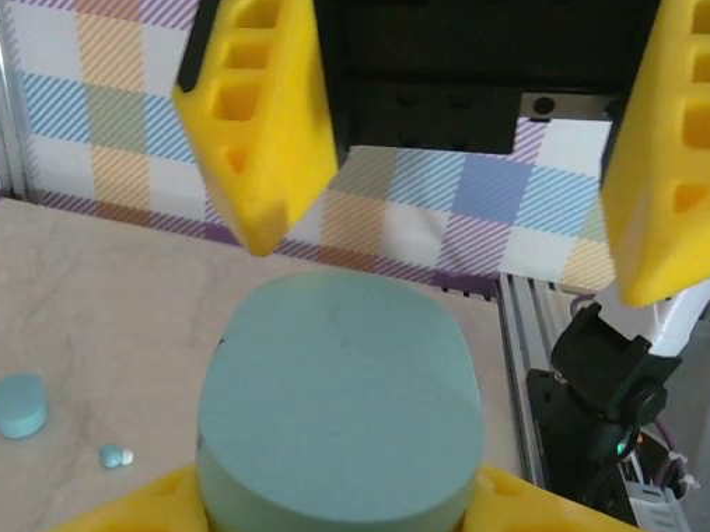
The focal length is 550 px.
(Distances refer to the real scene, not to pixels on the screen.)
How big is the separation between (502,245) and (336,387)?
74.4 centimetres

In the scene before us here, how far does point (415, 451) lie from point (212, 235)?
811mm

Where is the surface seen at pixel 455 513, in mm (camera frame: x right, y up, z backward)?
(12, -30, -65)

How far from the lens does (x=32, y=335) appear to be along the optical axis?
54.3 cm

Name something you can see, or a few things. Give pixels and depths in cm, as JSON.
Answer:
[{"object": "case", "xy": [340, 429], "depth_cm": 6.7}]

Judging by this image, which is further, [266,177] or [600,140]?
[600,140]

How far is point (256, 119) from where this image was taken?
0.113 meters

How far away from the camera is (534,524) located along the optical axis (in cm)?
6.7

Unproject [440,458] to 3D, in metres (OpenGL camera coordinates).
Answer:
(0.010, -0.023, -0.065)

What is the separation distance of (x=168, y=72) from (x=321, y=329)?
73.7 centimetres

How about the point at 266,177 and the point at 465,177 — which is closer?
the point at 266,177

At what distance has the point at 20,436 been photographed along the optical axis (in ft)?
1.428

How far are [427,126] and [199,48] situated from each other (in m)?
0.075

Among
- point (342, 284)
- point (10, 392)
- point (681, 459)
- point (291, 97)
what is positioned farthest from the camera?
point (681, 459)

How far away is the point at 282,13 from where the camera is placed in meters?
0.122

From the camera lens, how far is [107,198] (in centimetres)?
83.3

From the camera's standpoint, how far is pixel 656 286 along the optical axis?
94 millimetres

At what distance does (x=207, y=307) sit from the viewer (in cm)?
62.9
